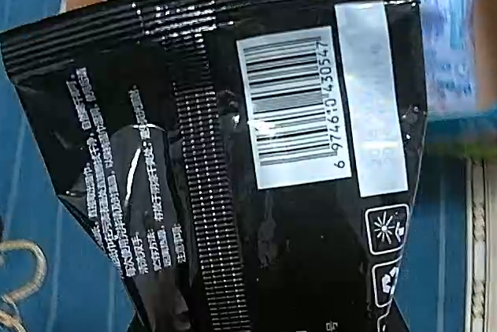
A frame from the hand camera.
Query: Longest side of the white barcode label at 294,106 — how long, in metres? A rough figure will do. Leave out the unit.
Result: 0.03
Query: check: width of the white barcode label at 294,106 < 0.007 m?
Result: no
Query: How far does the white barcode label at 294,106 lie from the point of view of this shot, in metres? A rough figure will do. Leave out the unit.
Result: 0.09
